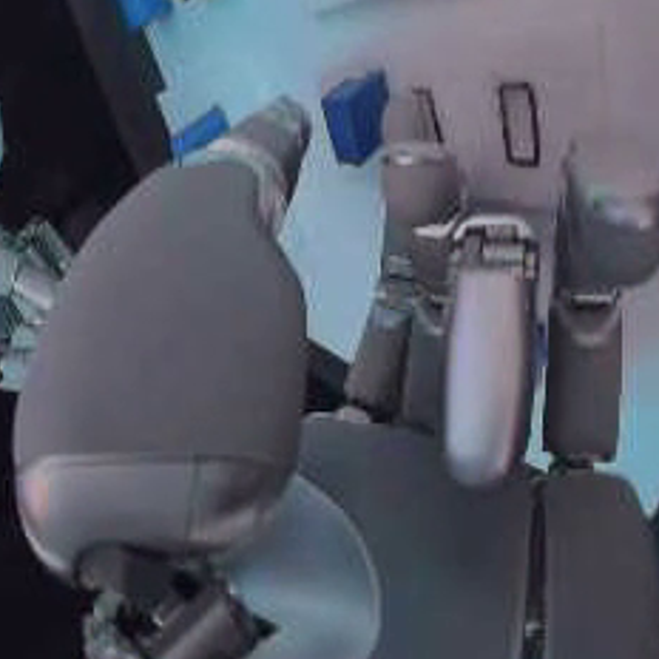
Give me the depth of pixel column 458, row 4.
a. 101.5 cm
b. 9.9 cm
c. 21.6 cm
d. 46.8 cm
b. 9.9 cm
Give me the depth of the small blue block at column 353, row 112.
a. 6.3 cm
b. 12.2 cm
b. 12.2 cm
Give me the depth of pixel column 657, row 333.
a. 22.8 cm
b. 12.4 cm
b. 12.4 cm
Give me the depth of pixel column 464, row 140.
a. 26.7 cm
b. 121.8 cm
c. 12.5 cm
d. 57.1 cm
c. 12.5 cm
